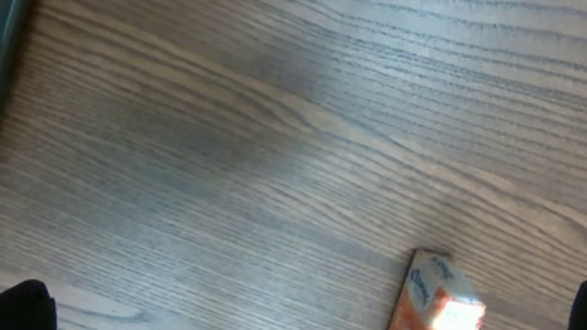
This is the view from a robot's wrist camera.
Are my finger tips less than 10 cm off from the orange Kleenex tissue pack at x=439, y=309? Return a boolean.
false
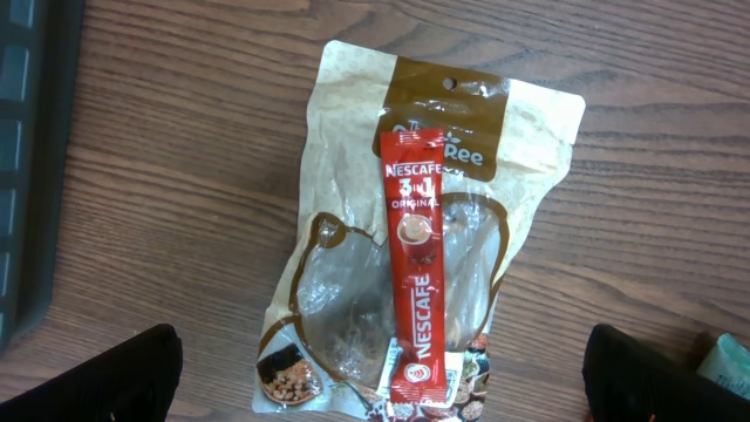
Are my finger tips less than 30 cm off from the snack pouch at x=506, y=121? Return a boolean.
true
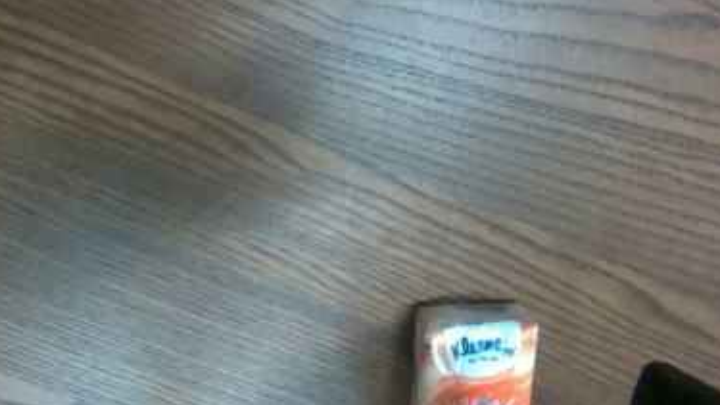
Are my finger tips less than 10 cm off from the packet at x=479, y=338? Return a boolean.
false
